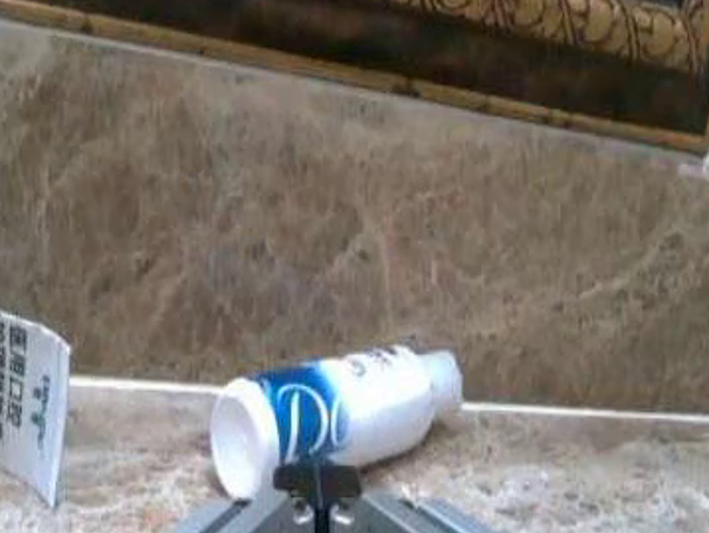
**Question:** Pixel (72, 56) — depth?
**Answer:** Its depth is about 268 mm.

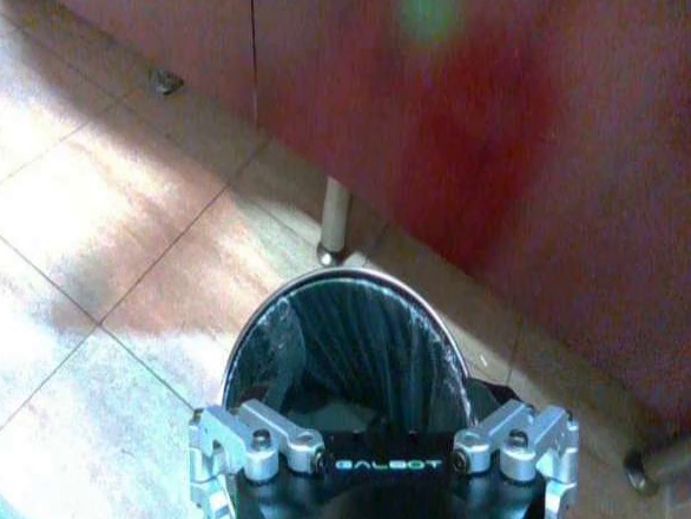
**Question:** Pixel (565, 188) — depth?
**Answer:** Its depth is about 378 mm.

